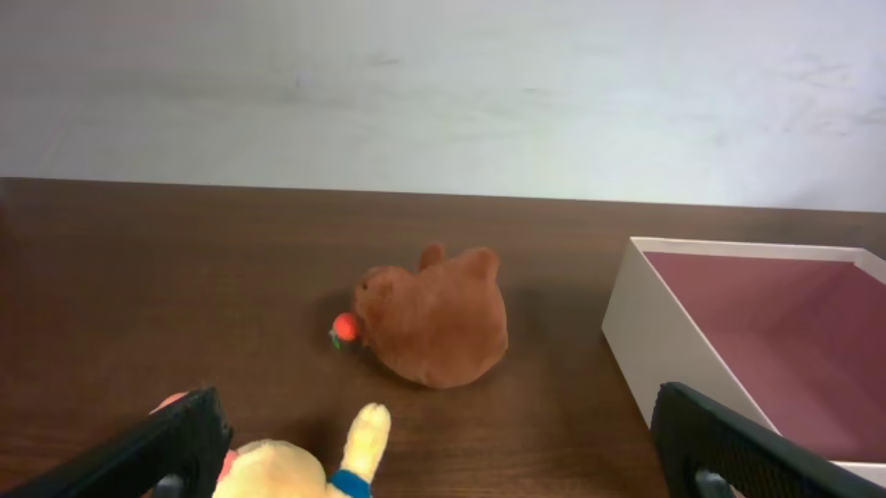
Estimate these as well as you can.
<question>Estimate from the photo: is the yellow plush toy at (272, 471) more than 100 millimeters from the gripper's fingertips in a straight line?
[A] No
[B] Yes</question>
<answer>B</answer>
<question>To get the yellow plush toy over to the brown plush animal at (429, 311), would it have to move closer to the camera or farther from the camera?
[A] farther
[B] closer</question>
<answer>A</answer>
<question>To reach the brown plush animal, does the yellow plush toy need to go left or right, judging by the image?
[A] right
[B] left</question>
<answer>A</answer>
